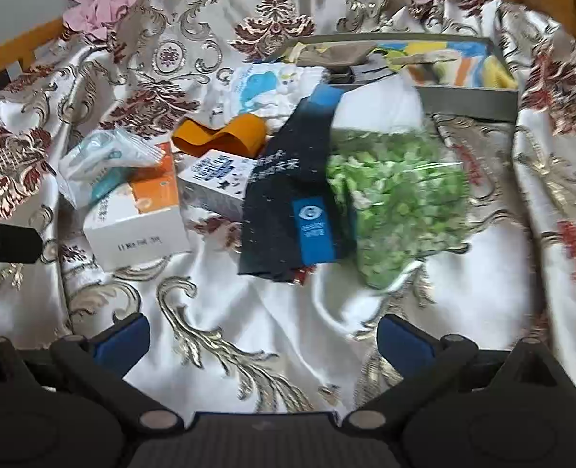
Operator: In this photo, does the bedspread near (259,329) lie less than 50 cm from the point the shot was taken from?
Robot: yes
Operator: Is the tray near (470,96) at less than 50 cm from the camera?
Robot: yes
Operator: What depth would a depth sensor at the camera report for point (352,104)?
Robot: around 25.6 cm
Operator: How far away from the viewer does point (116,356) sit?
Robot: around 9.7 cm
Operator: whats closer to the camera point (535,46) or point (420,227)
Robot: point (420,227)
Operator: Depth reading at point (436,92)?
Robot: around 34.0 cm
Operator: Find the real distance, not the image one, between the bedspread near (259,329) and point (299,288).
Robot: around 4.0 cm
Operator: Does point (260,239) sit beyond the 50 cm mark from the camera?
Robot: no
